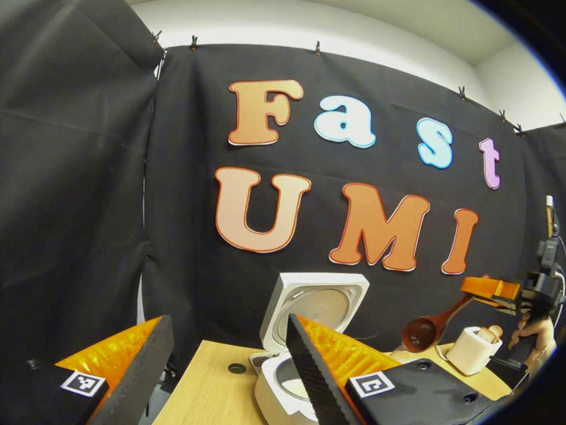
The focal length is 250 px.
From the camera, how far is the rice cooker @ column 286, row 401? Looks like 33.9 cm.
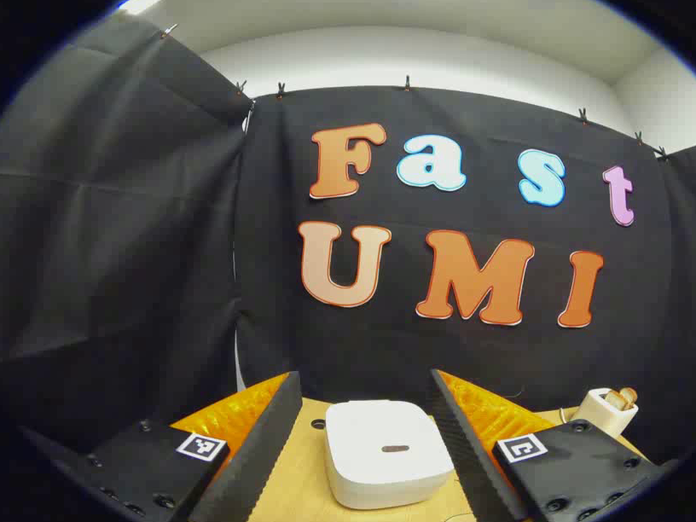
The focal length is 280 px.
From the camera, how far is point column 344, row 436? Looks like 43.7 cm.
